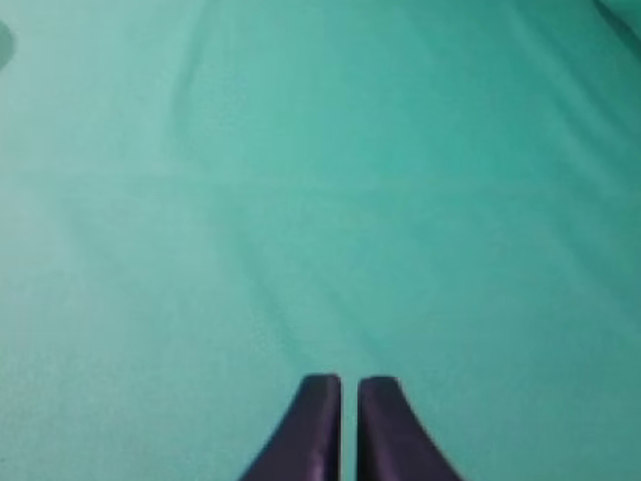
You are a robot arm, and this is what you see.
The camera sees the spot at x=338, y=95 at a depth of 18.7 inches.
The spot at x=225, y=97 and the spot at x=196, y=0 are 6.2 inches apart.
The depth at the spot at x=622, y=290 is 13.4 inches.
Straight-line distance, the spot at x=423, y=279 to the spot at x=462, y=370: 2.2 inches.
